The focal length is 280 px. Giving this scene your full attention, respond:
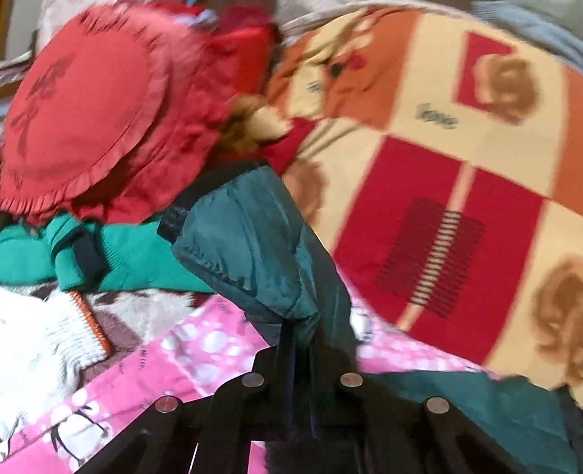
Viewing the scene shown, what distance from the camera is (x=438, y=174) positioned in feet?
1.126

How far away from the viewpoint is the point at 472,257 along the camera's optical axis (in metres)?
0.309

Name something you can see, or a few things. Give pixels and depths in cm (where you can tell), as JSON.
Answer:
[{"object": "round red frilled cushion", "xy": [83, 105]}, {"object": "green knit garment", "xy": [132, 258], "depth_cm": 22.6}, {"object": "white knit glove", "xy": [29, 348]}]

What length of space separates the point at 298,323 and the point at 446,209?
0.319m

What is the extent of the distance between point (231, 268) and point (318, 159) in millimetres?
336

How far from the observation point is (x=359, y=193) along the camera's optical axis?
1.231ft

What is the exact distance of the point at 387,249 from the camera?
0.350 meters

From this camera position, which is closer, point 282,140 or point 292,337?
point 292,337

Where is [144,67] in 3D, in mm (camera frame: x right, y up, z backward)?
(-143, 165, -205)

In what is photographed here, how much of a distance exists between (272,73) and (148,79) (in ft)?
0.930

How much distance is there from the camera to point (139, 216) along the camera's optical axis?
0.819ft

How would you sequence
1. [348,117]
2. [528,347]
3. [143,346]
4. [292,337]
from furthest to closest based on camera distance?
[348,117] → [528,347] → [143,346] → [292,337]

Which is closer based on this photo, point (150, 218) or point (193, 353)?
point (193, 353)

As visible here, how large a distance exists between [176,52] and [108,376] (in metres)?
0.295

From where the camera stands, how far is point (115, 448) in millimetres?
43

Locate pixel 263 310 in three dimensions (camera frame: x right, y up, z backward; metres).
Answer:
(-0.011, -0.028, -0.103)

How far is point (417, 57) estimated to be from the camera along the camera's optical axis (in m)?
0.330

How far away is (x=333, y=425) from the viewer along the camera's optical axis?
6.0 cm
